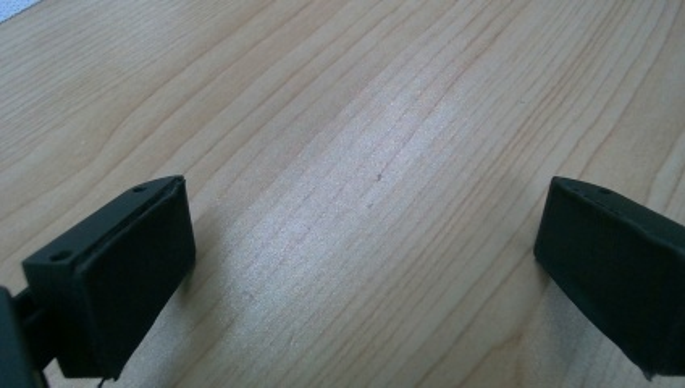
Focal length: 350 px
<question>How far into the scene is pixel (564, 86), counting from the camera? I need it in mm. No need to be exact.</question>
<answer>122 millimetres</answer>
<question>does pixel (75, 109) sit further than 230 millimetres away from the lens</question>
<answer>no</answer>
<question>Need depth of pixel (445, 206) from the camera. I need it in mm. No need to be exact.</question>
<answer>105 millimetres</answer>
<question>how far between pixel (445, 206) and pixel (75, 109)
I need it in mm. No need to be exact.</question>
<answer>123 millimetres</answer>
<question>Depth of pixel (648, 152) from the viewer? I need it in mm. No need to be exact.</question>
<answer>113 millimetres</answer>
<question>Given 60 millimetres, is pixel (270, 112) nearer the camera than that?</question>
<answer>no</answer>
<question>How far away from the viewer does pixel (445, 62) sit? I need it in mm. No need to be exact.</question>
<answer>125 millimetres</answer>
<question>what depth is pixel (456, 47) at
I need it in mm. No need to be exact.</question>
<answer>127 millimetres</answer>
